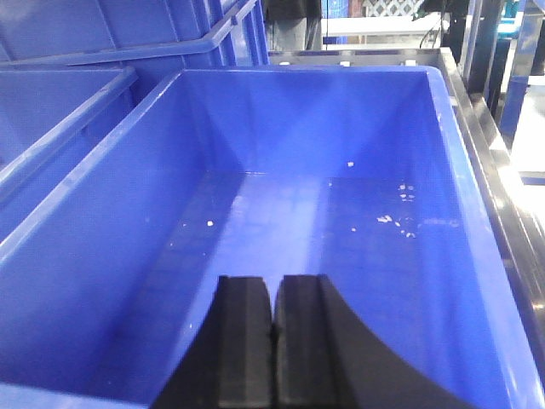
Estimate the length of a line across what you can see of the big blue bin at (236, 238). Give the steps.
Actual span ≈ 35.7 cm
Edge pixels: (7, 238), (493, 238)
Apparent span = 493 - 7 = 486 px
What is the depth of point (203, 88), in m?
0.601
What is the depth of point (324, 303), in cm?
9.8
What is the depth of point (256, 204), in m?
0.602
